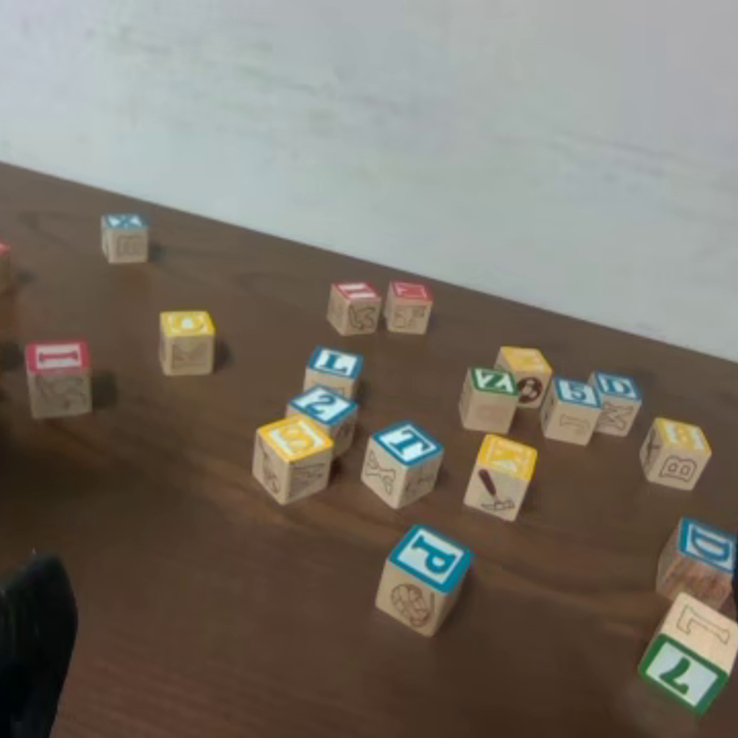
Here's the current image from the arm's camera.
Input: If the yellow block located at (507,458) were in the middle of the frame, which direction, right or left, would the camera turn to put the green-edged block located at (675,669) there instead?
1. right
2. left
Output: 1.
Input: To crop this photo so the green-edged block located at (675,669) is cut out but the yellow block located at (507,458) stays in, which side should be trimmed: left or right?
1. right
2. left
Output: 1.
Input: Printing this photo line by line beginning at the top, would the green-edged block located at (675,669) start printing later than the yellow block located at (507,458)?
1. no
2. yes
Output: 2.
